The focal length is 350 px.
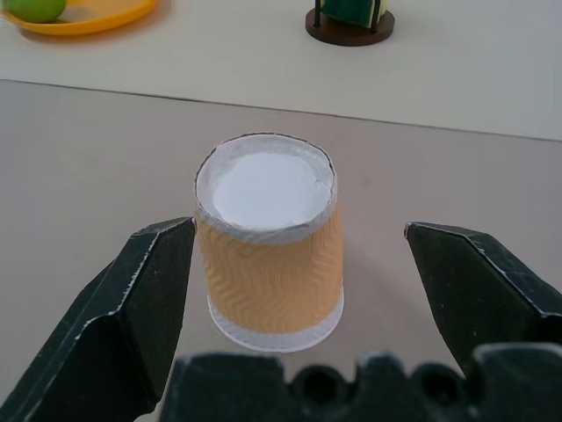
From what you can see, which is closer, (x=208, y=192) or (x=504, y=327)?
(x=504, y=327)

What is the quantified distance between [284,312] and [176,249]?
0.234 feet

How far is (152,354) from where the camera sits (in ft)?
0.215

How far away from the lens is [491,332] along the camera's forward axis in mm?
67

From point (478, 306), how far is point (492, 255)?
0.036 ft

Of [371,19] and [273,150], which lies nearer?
[273,150]

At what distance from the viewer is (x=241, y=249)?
4.91 inches

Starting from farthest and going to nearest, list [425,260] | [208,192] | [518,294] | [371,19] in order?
[371,19] → [208,192] → [425,260] → [518,294]

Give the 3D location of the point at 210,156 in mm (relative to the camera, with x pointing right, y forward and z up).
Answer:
(-26, 139, 21)

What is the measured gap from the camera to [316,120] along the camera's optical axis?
0.286 metres

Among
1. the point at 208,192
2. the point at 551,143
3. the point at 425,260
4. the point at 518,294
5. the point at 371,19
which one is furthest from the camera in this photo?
the point at 371,19

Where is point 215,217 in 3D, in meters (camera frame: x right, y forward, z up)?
(-0.021, 0.122, -0.003)

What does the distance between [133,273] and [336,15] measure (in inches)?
16.36

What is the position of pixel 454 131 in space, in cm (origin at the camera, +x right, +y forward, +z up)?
(14.1, 27.1, 6.2)

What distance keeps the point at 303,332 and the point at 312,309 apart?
1.2 centimetres

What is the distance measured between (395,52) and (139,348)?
15.54 inches

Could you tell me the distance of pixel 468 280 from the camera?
0.073m

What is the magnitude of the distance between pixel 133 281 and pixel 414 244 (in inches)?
2.98

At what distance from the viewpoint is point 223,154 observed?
0.467 ft

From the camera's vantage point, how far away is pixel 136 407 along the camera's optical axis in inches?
2.52

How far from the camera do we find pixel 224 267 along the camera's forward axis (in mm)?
134

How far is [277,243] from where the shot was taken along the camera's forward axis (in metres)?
0.122

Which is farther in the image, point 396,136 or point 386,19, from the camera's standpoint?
point 386,19
